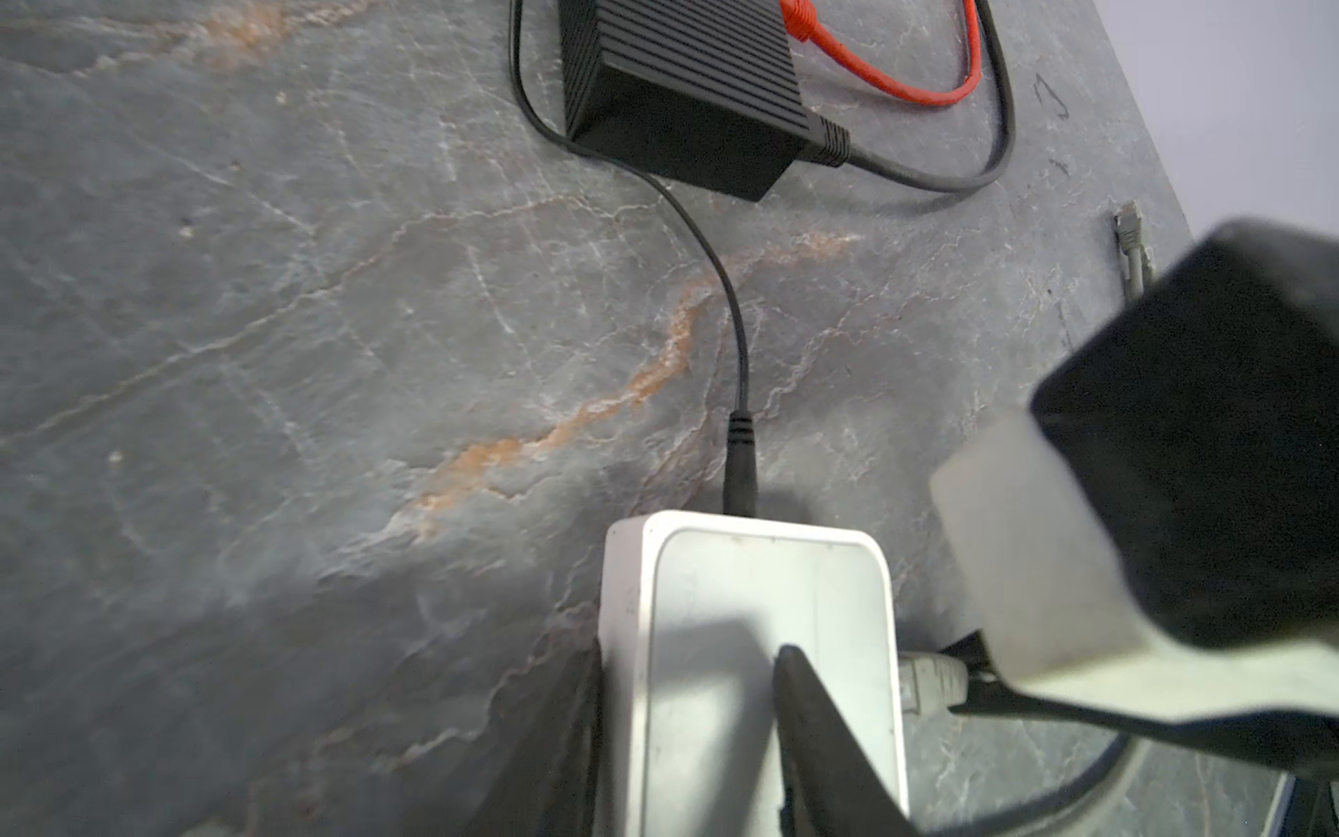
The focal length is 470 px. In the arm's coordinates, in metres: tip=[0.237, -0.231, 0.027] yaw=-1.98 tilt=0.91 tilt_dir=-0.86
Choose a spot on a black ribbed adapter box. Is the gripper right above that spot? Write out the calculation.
Black ribbed adapter box: at (681, 85)
Spot straight below the gripper: (673, 684)
Error right in the picture ≈ -0.006 m
Error up in the picture ≈ 0.129 m
Picture right, in the arm's axes = (cos(yaw), sin(yaw)) = (cos(-1.98), sin(-1.98)) = (-0.398, -0.917)
Picture up, in the arm's axes = (-sin(yaw), cos(yaw)) = (0.917, -0.398)
Move = error right × picture right + error up × picture up = -0.006 × (-0.398, -0.917) + 0.129 × (0.917, -0.398) = (0.121, -0.046) m
Goal = tip + move = (0.237, -0.231) + (0.121, -0.046) = (0.358, -0.277) m
Distance to move = √(0.121² + (-0.046)²) = 0.129 m
Lined up (within 0.02 m)? 0.129 ≥ 0.02, so no
